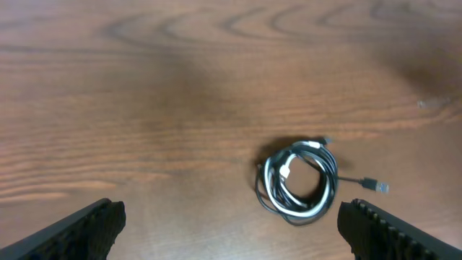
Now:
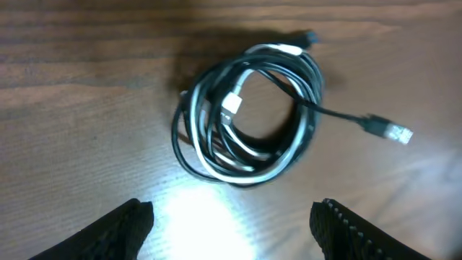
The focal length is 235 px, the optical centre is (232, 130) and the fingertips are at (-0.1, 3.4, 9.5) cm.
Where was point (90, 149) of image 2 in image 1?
[210, 194]
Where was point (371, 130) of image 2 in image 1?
[366, 185]
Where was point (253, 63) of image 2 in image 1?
[295, 151]
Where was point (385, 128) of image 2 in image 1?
[376, 184]
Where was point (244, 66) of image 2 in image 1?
[290, 152]
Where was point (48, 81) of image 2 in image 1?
[196, 159]
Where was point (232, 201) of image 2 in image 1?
[288, 236]
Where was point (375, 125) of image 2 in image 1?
[369, 182]
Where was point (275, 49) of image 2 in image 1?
[306, 144]
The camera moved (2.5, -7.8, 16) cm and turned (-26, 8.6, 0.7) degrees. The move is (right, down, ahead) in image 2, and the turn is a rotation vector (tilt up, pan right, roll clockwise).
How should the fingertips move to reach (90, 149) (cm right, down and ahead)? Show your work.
Match in image 1: (210, 194)
Lens distortion: small
With the camera's turn undone = (210, 194) rotated by (26, -8.6, -0.7) degrees = (174, 86)
Parallax in x = 174 − 90 = 84 px
Pixels from centre = 174 − 232 = -58 px
Depth = (focal length × move right − pixels from centre × move ahead) ÷ parallax = (235 × 2.5 − (-58) × 16) ÷ 84 = (587.5 − (-928)) ÷ 84 = 1515.5 ÷ 84 = 18.0 cm
Right of the camera = (x − centre x) × depth ÷ focal length = (90 − 232) × 18.0 ÷ 235 = -10.9 cm
Down from the camera = (y − centre y) × depth ÷ focal length = (149 − 130) × 18.0 ÷ 235 = 1.5 cm
Offset = (right, down, depth) − fingertips = (-10.9, 1.5, 18.0) − (-0.1, 3.4, 9.5) = (-10.8, -1.9, 8.5) cm
Would closing now pinch that exact spot? no
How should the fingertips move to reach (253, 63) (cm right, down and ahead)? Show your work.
Match in image 1: (295, 151)
Lens distortion: small
With the camera's turn undone = (295, 151) rotated by (26, -8.6, -0.7) degrees = (260, 40)
Parallax in y = 40 − 63 = -23 px
Pixels from centre = 40 − 130 = -90 px
Depth = (focal length × move down − pixels from centre × move ahead) ÷ parallax = (235 × (-7.8) − (-90) × 16) ÷ (-23) = (-1833 − (-1440)) ÷ (-23) = -393 ÷ (-23) = 17.1 cm
Right of the camera = (x − centre x) × depth ÷ focal length = (253 − 232) × 17.1 ÷ 235 = 1.5 cm
Down from the camera = (y − centre y) × depth ÷ focal length = (63 − 130) × 17.1 ÷ 235 = -4.9 cm
Offset = (right, down, depth) − fingertips = (1.5, -4.9, 17.1) − (-0.1, 3.4, 9.5) = (1.6, -8.3, 7.6) cm
Would closing now pinch that exact spot? no
